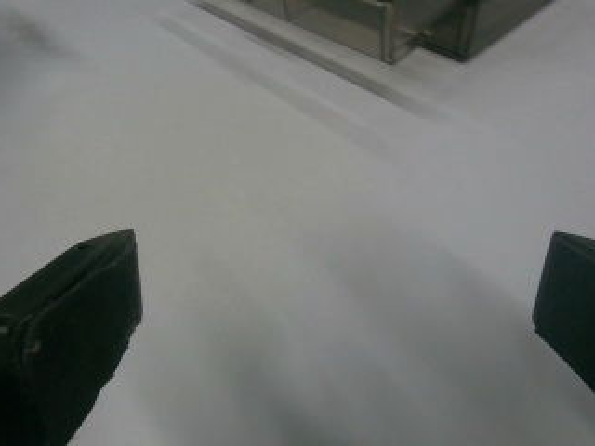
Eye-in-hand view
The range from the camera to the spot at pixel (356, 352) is 0.145 m.
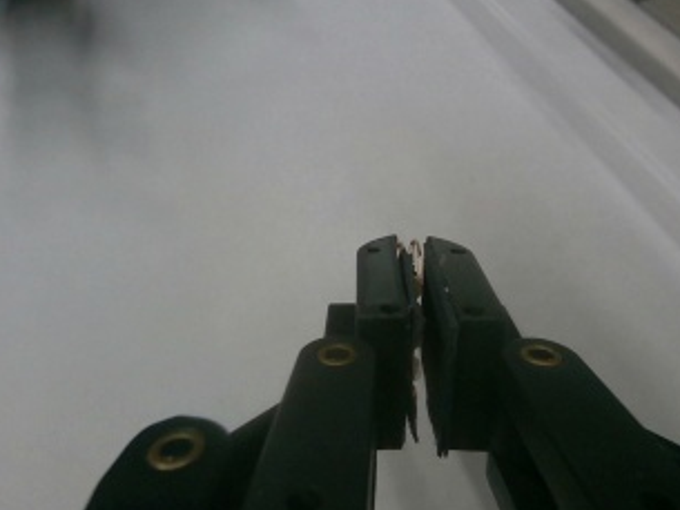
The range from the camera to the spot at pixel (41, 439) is 0.148 m.
